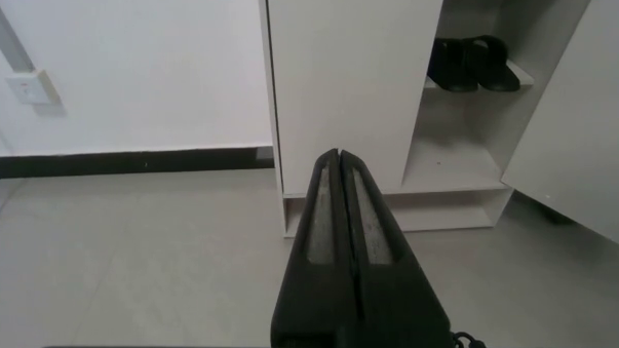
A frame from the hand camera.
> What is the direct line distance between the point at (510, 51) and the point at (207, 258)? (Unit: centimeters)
65.8 centimeters
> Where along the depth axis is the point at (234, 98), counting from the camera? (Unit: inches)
27.8 inches
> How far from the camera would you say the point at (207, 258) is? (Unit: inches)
25.0 inches
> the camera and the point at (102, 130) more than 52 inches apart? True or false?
False
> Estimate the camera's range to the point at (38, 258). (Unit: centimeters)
64.8 centimeters
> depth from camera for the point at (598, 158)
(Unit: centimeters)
47.5 centimeters
